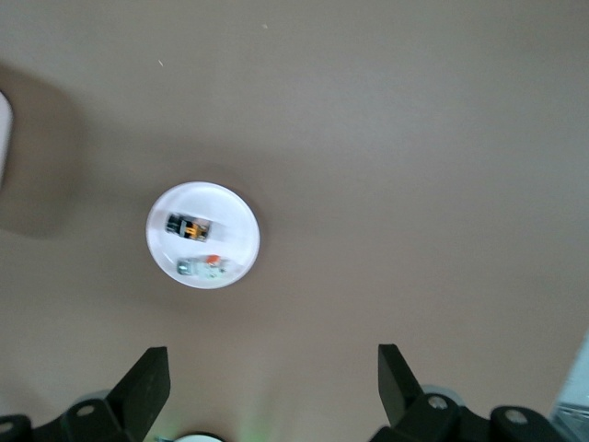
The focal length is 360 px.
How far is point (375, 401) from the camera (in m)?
0.702
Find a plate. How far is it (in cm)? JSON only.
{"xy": [234, 235], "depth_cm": 59.9}
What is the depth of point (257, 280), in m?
0.631
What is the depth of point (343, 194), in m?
0.594
